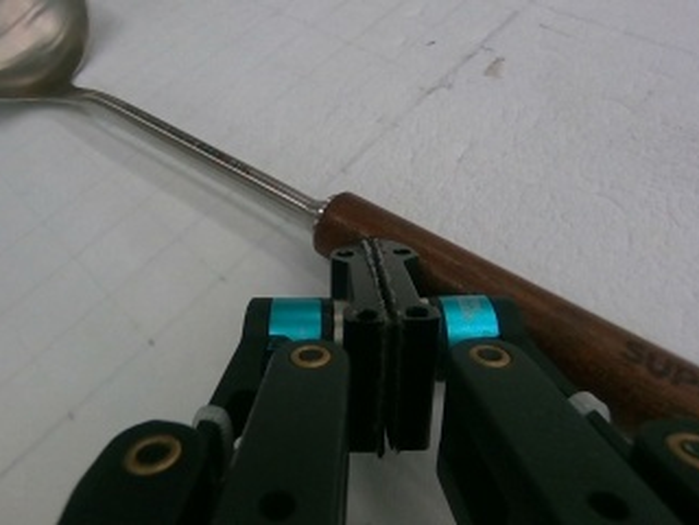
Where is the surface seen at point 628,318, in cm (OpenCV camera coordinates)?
(6.2, 1.2, 10.9)

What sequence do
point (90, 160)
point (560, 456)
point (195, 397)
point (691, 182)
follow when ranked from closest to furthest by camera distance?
point (560, 456), point (195, 397), point (691, 182), point (90, 160)

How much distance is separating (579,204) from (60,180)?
15.7 centimetres

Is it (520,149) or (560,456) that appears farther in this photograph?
(520,149)

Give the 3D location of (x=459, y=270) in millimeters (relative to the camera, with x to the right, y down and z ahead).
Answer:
(22, 2, 96)

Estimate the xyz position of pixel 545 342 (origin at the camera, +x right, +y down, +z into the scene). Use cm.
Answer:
(3.5, 1.4, 8.8)

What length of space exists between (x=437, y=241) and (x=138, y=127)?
116mm

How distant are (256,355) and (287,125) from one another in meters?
0.097

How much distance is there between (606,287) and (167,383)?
0.344 feet

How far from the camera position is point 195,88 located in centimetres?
16.8

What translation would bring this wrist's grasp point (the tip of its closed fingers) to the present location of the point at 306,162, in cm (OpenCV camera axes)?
(-1.5, -3.7, 3.2)

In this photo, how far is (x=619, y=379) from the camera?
0.080 m

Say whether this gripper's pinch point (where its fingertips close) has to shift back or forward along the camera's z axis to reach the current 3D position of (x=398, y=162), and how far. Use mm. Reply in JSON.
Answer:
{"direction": "forward", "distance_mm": 29}

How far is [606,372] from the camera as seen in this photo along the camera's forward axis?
3.20 inches

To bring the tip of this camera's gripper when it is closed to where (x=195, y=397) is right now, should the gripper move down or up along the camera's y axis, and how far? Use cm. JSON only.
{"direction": "down", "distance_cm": 2.4}

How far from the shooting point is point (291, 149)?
0.485 ft

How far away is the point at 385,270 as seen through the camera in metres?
0.087

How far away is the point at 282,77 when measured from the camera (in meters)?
0.167

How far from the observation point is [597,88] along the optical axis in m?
0.152

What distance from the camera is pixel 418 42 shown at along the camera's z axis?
6.74 inches

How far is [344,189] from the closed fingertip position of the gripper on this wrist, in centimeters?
3.7

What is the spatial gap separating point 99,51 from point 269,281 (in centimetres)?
13.7

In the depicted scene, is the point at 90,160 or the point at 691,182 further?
the point at 90,160

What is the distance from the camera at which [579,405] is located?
6.5cm

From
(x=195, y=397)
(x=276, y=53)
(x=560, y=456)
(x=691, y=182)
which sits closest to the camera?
(x=560, y=456)

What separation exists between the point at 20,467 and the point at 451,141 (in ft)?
0.457

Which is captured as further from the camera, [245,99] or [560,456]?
[245,99]
